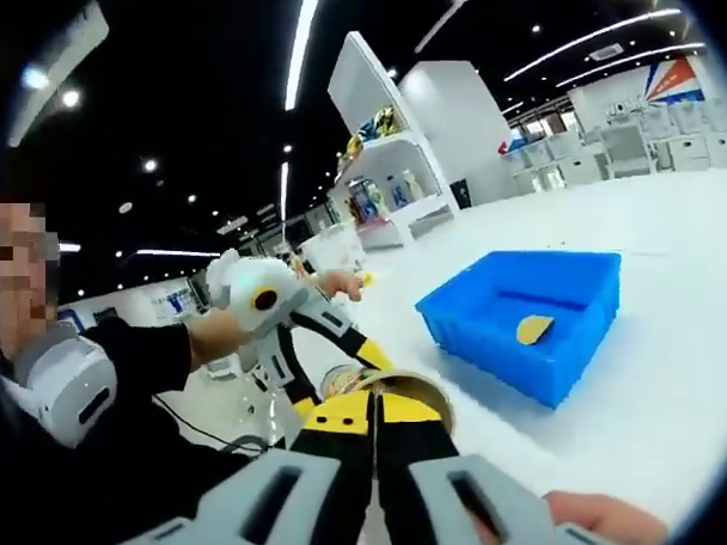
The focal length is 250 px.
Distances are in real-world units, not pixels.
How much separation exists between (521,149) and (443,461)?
9.371 ft

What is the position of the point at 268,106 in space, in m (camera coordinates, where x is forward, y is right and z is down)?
(2.570, -1.257, -2.122)

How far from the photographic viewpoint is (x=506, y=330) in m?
0.290

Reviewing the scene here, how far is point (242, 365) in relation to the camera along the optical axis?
1.368 metres

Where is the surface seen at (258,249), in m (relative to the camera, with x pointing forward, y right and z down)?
(6.213, -2.754, -0.605)

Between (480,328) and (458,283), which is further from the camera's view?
(458,283)

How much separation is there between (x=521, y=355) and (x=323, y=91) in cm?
372.2

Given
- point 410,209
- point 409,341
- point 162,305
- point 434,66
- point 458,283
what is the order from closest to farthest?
point 458,283 → point 409,341 → point 410,209 → point 434,66 → point 162,305

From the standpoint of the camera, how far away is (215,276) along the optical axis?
8.50 inches

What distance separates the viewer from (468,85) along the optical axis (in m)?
2.506

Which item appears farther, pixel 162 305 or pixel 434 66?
pixel 162 305

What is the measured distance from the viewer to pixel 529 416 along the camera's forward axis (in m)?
0.164

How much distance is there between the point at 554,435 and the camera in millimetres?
129

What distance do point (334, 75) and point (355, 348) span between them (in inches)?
77.98

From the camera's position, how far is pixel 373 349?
0.229 meters

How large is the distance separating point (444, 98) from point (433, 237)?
2410mm

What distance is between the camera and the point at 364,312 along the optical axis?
2.067ft

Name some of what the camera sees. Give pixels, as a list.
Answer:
- blue box (525,317)
